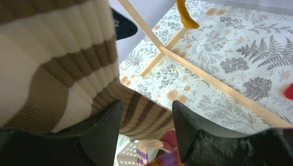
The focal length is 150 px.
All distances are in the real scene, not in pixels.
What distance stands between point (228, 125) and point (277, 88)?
134mm

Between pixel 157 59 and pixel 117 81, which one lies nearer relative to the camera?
pixel 117 81

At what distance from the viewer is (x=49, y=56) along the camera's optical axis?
0.091m

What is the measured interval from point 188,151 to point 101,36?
97 mm

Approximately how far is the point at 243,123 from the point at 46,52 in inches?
15.45

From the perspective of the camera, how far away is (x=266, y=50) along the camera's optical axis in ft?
1.252

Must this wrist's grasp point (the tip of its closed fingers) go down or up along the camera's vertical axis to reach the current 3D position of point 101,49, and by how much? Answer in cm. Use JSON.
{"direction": "up", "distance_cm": 4.6}

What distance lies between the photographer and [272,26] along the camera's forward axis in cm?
40.1

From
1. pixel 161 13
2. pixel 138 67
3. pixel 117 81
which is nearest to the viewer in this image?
pixel 117 81

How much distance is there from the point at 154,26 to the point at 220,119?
59.5 cm

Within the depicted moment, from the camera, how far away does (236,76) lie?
0.397 m

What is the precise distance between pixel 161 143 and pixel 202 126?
310mm

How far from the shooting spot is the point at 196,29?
56.4 centimetres

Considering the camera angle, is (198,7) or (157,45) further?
(198,7)

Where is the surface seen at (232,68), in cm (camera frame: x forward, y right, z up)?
(41.4, 23.7, 4.6)

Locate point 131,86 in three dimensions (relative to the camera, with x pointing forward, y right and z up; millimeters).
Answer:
(638, -71, -10)

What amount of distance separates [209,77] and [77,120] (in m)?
0.358

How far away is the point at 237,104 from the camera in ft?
1.200

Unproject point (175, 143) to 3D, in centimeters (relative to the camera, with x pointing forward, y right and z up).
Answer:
(38.8, 7.1, -15.1)

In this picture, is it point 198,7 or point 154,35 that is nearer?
point 154,35

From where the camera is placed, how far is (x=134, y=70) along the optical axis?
0.678 meters

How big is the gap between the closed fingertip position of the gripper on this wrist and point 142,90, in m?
0.441

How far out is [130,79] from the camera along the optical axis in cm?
66.6

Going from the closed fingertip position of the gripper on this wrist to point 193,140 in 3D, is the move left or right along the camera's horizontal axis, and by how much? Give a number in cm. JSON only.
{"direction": "right", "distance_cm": 2.6}

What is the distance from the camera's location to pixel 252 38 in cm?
41.8

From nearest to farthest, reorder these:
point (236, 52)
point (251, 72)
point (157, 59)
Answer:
1. point (251, 72)
2. point (236, 52)
3. point (157, 59)

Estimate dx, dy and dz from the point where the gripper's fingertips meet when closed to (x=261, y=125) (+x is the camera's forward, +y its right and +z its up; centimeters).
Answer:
(17.0, 24.5, -7.1)
